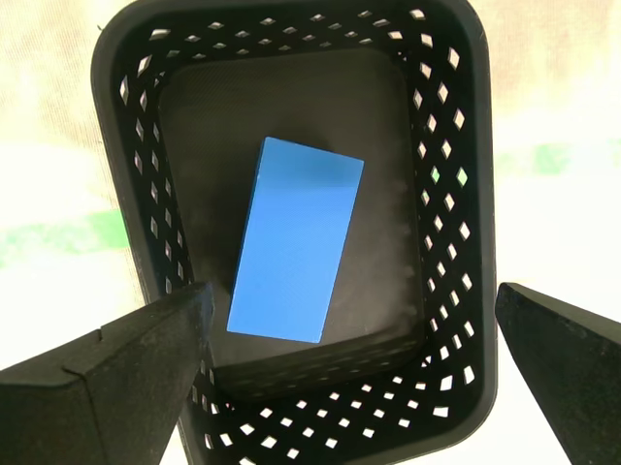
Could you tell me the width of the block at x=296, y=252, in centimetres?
4.0 centimetres

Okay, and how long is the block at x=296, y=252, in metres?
0.079 metres

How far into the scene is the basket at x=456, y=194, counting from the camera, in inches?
6.6 inches

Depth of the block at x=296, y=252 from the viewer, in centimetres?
15.4 centimetres

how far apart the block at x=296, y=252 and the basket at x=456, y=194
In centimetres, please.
7.6 centimetres

